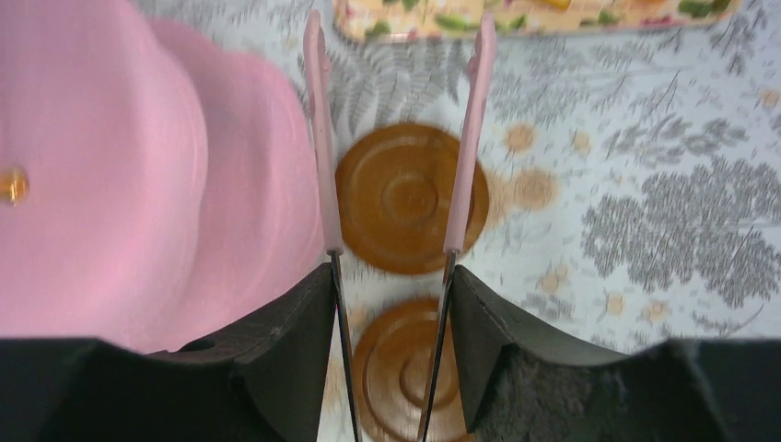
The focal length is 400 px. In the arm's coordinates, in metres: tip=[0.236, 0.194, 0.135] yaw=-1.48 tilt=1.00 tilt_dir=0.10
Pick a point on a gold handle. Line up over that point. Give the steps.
Gold handle: pixel (15, 184)
Going straight down, the gripper lands at: (398, 274)
Offset right in the image ≈ -0.171 m
Offset up in the image ≈ 0.041 m
Image right, in the arm's axes = (cos(yaw), sin(yaw)) = (cos(-1.48), sin(-1.48)) = (0.091, -0.996)
Image up, in the arm's axes = (-sin(yaw), cos(yaw)) = (0.996, 0.091)
Move = offset right · image right + offset up · image up = -0.171 · (0.091, -0.996) + 0.041 · (0.996, 0.091) = (0.025, 0.174) m
Target = tip + move = (0.236, 0.194) + (0.025, 0.174) = (0.261, 0.368) m
Distance to move = √(0.025² + 0.174²) = 0.176 m
Lined up before the move (within 0.02 m)? 0.176 ≥ 0.02, so no
